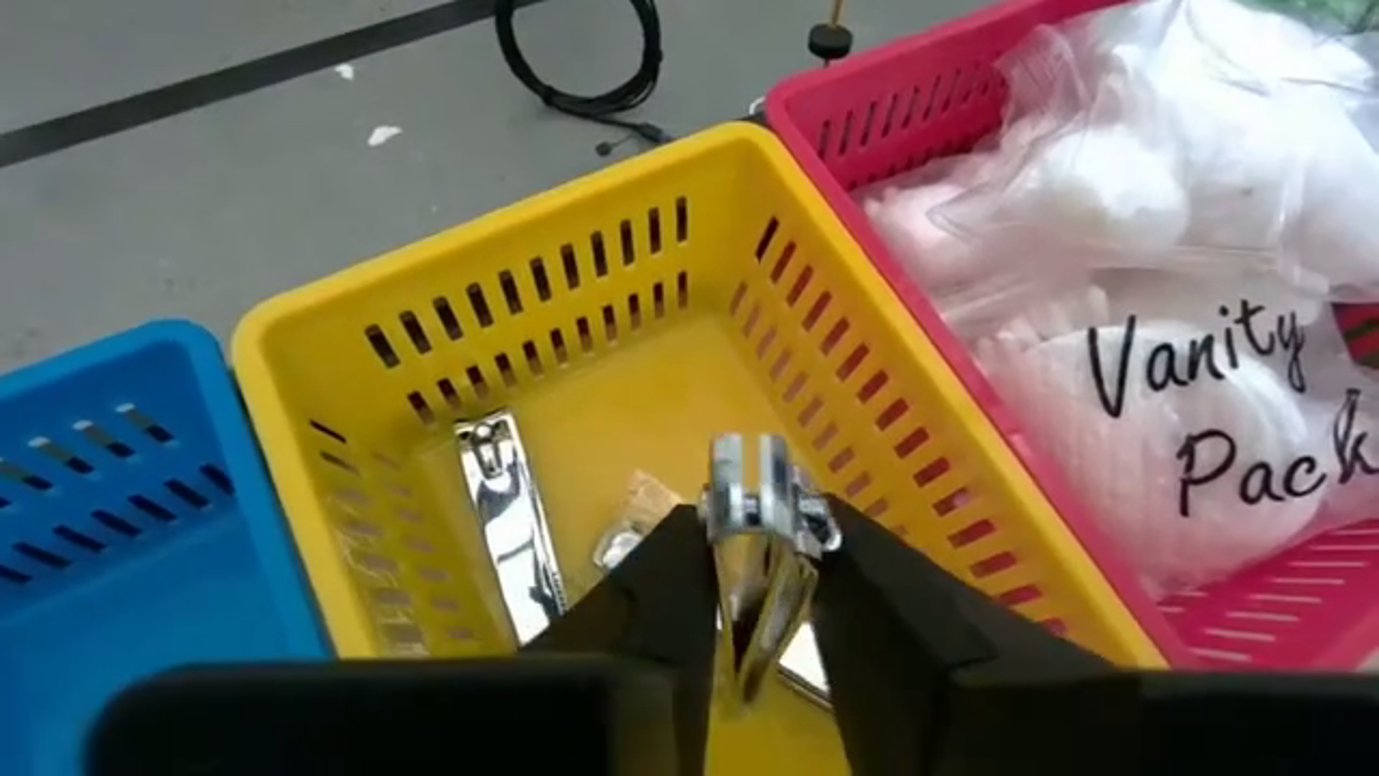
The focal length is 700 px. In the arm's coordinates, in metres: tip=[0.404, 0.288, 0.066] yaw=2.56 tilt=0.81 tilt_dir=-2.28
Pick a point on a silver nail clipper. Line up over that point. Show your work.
Silver nail clipper: pixel (750, 529)
Where the gripper would land: (759, 516)
Offset right in the image ≈ -0.007 m
Offset up in the image ≈ -0.008 m
Image right, in the arm's axes = (cos(yaw), sin(yaw)) = (cos(2.56), sin(2.56)) = (-0.836, 0.549)
Image up, in the arm's axes = (-sin(yaw), cos(yaw)) = (-0.549, -0.836)
Move = offset right × image right + offset up × image up = -0.007 × (-0.836, 0.549) + (-0.008) × (-0.549, -0.836) = (0.010, 0.003) m
Goal = tip + move = (0.404, 0.288) + (0.010, 0.003) = (0.414, 0.291) m
Distance to move = √(0.010² + 0.003²) = 0.010 m
Already lined up (within 0.02 m)? 0.010 < 0.02, so yes
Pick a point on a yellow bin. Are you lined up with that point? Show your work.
Yellow bin: pixel (432, 324)
Where the gripper would land: (759, 516)
Offset right in the image ≈ -0.063 m
Offset up in the image ≈ 0.046 m
Image right, in the arm's axes = (cos(yaw), sin(yaw)) = (cos(2.56), sin(2.56)) = (-0.836, 0.549)
Image up, in the arm's axes = (-sin(yaw), cos(yaw)) = (-0.549, -0.836)
Move = offset right × image right + offset up × image up = -0.063 × (-0.836, 0.549) + 0.046 × (-0.549, -0.836) = (0.027, -0.073) m
Goal = tip + move = (0.404, 0.288) + (0.027, -0.073) = (0.431, 0.215) m
Distance to move = √(0.027² + (-0.073)²) = 0.078 m
Lined up (within 0.02 m)? 0.078 ≥ 0.02, so no
